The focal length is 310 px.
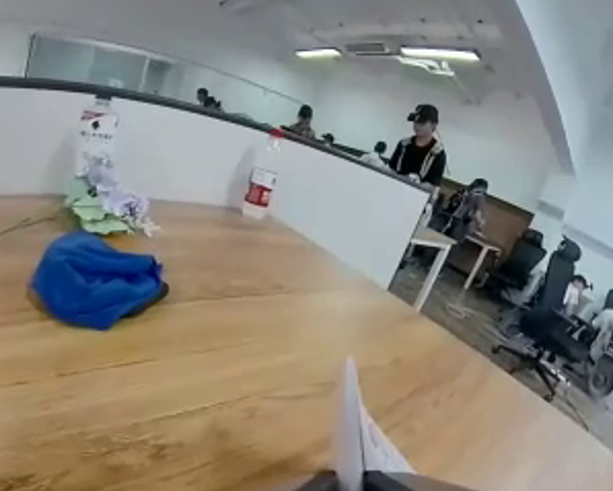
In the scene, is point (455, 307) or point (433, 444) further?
point (455, 307)

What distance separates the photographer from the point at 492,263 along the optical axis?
4076mm

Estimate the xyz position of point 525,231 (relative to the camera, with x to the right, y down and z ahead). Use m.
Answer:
(3.085, -0.345, 3.877)

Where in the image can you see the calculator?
[352,428]

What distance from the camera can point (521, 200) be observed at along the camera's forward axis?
155.11 inches

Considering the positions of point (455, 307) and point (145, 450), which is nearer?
point (145, 450)

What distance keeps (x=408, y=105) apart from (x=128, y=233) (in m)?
5.47

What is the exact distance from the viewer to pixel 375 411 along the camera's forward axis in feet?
0.84

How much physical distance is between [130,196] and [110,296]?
0.27 meters

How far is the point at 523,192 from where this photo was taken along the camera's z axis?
12.892 feet

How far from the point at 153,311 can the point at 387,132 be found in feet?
18.07

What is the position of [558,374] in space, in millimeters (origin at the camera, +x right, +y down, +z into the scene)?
(2408, 1118, 2211)

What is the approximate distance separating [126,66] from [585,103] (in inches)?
235.39

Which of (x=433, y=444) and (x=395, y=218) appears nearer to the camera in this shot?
(x=433, y=444)

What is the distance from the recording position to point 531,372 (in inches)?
82.72

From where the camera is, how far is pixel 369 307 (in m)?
0.49

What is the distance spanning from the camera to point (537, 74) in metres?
1.84

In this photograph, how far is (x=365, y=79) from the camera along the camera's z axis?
539.3 cm
